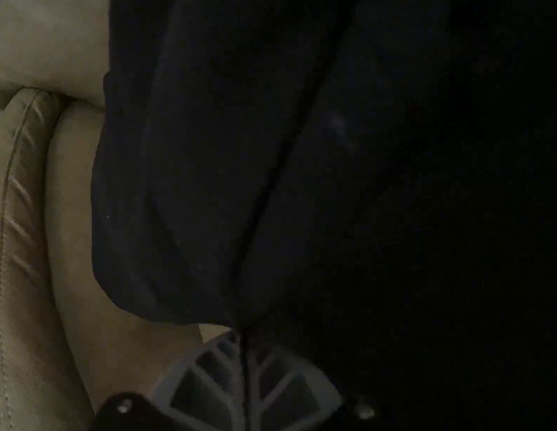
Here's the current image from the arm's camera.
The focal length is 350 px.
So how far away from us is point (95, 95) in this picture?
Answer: 40.4 centimetres
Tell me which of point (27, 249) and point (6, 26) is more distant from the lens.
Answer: Point (6, 26)
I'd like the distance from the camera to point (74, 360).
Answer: 19.0 centimetres
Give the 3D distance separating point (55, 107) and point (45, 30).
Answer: 9.4 centimetres
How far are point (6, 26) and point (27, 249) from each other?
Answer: 26.8 centimetres
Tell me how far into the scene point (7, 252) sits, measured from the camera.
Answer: 20.6 centimetres
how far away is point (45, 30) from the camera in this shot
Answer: 31.8 centimetres
